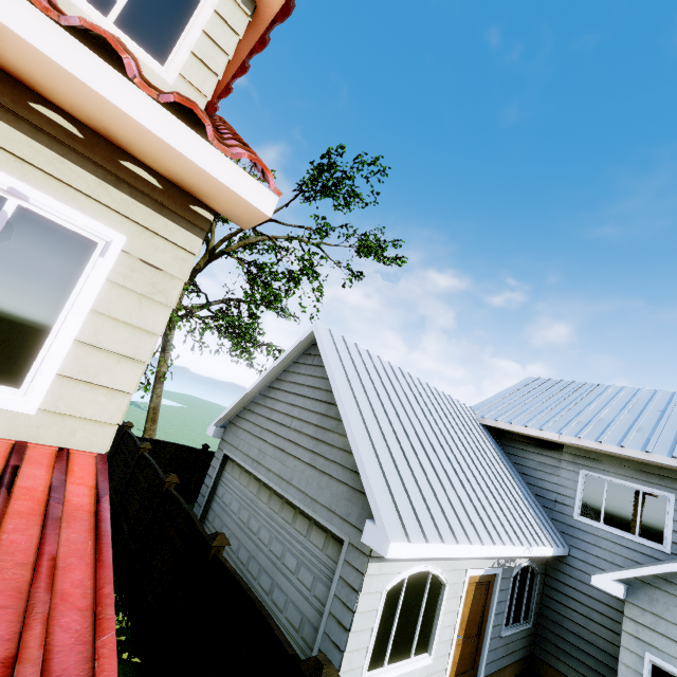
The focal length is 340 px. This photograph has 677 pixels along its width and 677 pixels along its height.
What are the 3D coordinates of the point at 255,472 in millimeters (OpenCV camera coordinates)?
(-1923, 3099, 7840)

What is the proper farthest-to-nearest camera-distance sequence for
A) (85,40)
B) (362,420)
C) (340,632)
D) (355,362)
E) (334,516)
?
1. (355,362)
2. (362,420)
3. (334,516)
4. (340,632)
5. (85,40)

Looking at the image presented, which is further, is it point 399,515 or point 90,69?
point 399,515

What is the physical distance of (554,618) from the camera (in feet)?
30.2

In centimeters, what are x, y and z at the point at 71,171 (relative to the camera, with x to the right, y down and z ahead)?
(-188, -117, 238)

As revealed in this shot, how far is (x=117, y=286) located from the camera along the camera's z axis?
8.49ft

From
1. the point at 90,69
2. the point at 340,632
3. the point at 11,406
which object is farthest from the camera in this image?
the point at 340,632

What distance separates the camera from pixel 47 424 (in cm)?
234

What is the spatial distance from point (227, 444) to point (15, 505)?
7.90 meters

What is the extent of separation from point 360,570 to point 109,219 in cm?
540

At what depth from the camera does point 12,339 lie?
7.39 feet

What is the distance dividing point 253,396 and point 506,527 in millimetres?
6750

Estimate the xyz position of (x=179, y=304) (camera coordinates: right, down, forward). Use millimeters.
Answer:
(-8451, -1825, 17969)

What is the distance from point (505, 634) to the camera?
8094mm

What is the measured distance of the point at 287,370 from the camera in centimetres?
862

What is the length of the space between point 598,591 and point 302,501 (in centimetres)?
859

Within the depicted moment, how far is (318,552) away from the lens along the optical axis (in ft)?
19.2

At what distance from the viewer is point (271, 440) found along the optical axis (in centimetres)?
793

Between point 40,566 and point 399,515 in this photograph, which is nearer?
point 40,566

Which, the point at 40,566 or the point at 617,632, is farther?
the point at 617,632

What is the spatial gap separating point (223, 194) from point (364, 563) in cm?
522

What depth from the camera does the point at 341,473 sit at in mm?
6039

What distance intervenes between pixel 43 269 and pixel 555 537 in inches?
482
